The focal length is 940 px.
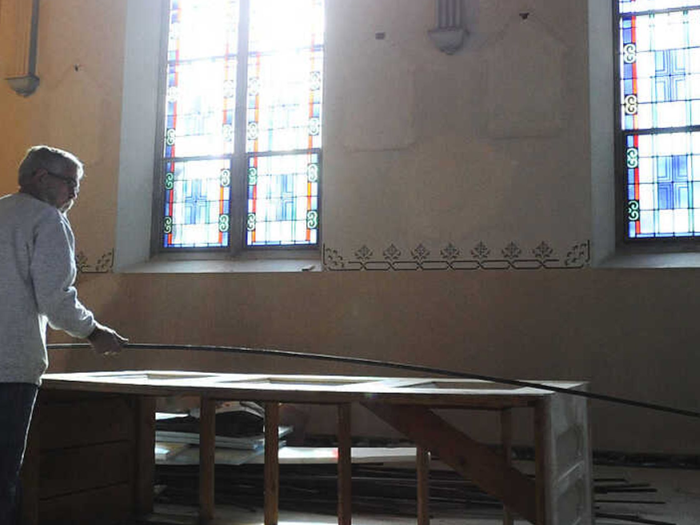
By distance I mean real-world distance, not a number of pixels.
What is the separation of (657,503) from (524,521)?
736 mm

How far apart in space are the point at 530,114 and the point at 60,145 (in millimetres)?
3767

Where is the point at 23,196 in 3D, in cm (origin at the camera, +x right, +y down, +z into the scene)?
(-109, -22, 311)

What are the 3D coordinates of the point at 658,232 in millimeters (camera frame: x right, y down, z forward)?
(2102, -204, 6441)

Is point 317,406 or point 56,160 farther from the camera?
point 317,406

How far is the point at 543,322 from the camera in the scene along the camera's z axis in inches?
246

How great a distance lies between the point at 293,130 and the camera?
730 centimetres

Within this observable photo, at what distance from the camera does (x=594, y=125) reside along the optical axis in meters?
6.29

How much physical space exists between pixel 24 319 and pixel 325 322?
3855 mm

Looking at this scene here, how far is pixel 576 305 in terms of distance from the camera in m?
6.20

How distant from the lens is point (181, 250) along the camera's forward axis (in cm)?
762

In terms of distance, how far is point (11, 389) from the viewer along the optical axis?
2955 millimetres

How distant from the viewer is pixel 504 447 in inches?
144

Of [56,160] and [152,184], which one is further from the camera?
[152,184]

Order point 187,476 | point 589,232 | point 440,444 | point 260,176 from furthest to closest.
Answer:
point 260,176, point 589,232, point 187,476, point 440,444

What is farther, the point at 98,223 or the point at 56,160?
the point at 98,223

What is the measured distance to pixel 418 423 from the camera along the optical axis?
10.4ft

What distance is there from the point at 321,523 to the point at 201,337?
3.14 meters

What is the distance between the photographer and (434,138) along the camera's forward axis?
6613mm

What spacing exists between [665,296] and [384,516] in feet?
8.88

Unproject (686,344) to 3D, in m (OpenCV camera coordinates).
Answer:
(2.12, 0.51, 5.98)

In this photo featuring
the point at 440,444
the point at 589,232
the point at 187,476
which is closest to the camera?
the point at 440,444

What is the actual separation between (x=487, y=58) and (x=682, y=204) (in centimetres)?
165
